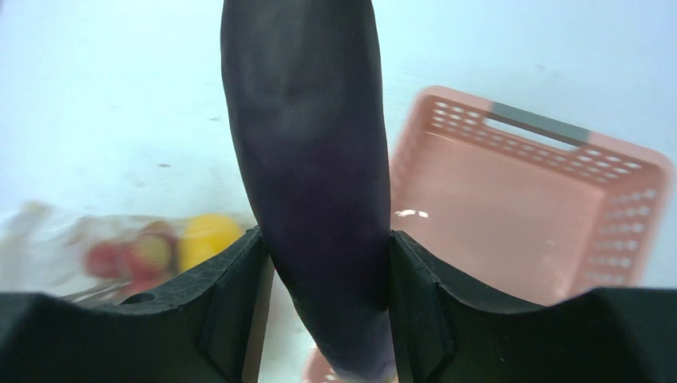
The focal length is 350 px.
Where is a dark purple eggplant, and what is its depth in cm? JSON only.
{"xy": [299, 44], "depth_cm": 9.2}
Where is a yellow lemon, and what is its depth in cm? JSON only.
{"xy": [212, 231], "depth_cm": 34.3}
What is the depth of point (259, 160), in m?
0.11
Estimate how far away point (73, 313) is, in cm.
4.0
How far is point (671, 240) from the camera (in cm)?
32.6
